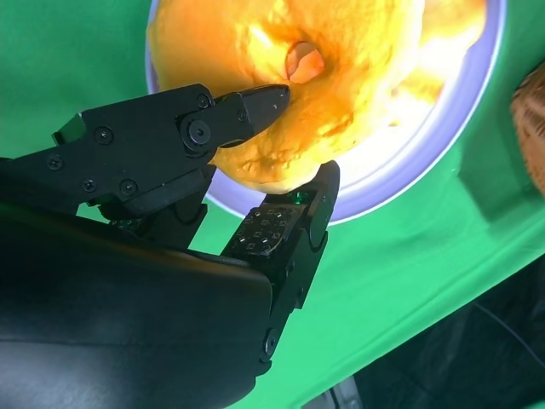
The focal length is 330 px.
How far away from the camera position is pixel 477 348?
65.3cm

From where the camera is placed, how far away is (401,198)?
0.259m

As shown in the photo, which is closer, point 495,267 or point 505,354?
point 495,267

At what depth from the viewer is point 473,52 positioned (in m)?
0.201

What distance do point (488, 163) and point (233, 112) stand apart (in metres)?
0.252

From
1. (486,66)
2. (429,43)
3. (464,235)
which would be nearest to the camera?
(429,43)

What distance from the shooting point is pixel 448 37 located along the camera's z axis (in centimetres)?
13.3

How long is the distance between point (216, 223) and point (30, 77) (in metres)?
0.129

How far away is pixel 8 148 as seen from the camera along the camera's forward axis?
0.171m

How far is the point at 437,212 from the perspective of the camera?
0.279 metres

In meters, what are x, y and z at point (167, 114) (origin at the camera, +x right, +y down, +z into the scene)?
(-0.026, -0.021, 0.077)

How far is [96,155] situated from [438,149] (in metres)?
0.227

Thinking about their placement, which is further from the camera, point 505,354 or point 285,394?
point 505,354

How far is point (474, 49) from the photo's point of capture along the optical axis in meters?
0.200

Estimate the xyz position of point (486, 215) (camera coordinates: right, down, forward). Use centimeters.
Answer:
(19.1, 1.0, 29.9)

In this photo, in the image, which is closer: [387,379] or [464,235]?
[464,235]

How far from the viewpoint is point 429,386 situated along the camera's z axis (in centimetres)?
66.4

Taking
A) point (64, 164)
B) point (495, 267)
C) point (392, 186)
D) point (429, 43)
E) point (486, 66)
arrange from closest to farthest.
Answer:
1. point (64, 164)
2. point (429, 43)
3. point (486, 66)
4. point (392, 186)
5. point (495, 267)

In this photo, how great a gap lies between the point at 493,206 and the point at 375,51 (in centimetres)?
25.9

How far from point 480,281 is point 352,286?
0.529 ft

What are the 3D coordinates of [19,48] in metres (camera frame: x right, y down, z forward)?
(-0.117, -0.071, 0.149)

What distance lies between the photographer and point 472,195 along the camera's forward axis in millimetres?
279
